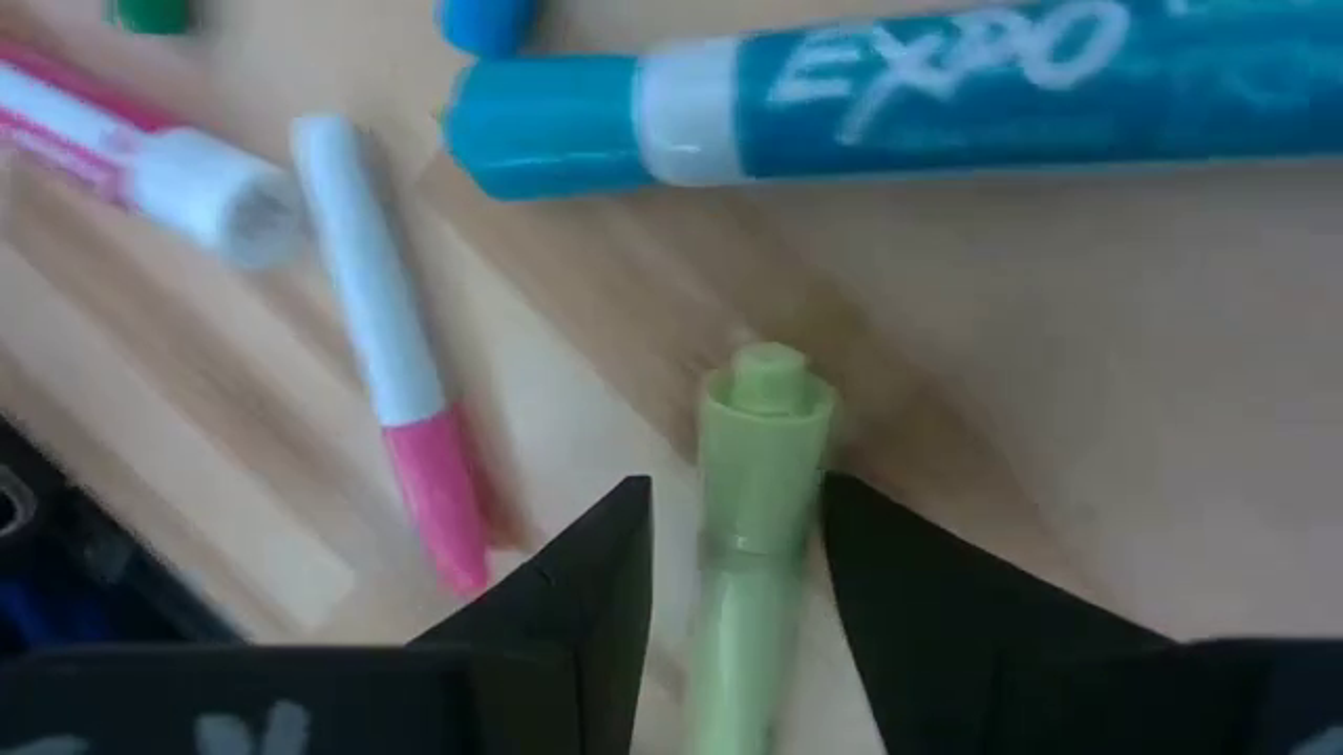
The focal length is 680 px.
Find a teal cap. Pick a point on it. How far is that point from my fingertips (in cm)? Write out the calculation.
Where the fingertips would meet: at (740, 499), depth ≈ 10.9 cm
Teal cap: at (538, 118), depth ≈ 8.3 cm
Forward = object depth − fingertip depth = 8.3 − 10.9 = -2.6 cm
Right of the fingertips ≈ -2.7 cm
Down from the fingertips ≈ -5.1 cm
Total distance = √(forward² + right² + down²) = √((-2.6)² + (-2.7)² + (-5.1)²) = 6.3 cm
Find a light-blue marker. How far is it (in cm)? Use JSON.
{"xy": [1075, 82], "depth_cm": 6.4}
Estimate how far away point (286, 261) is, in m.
0.123
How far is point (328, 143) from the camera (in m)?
0.104
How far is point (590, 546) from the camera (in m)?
0.079
